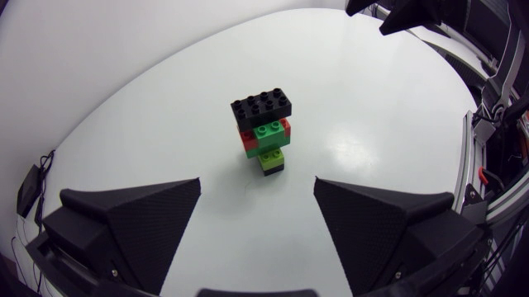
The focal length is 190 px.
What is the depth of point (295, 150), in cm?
29.9
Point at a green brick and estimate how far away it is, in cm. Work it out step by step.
Position in the image: (270, 157)
Endpoints: (260, 163), (283, 155)
Size in the image = √((283 - 260)² + (163 - 155)²) = 24 px
Real size ≈ 3.2 cm
Distance = focal length · real size / size in the image = 190 · 3.2 / 24 = 25.3 cm
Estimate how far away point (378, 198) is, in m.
0.051
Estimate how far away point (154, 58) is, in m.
0.569
